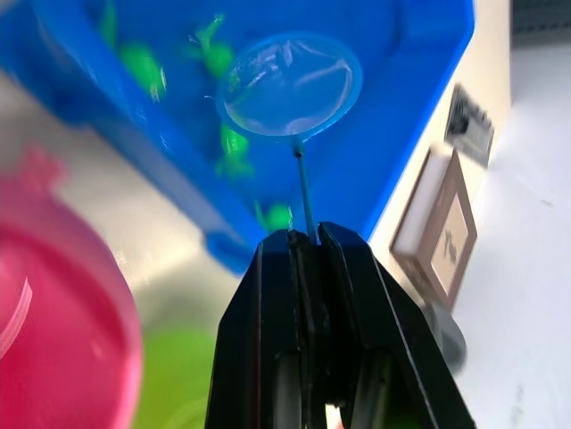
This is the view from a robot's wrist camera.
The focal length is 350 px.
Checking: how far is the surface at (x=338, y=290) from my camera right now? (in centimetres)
7 centimetres
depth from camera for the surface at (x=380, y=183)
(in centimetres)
24 centimetres
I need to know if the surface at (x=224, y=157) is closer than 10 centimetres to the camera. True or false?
False
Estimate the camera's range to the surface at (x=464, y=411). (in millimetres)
54 millimetres
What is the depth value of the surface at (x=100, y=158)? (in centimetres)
17 centimetres
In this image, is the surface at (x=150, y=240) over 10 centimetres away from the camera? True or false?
True
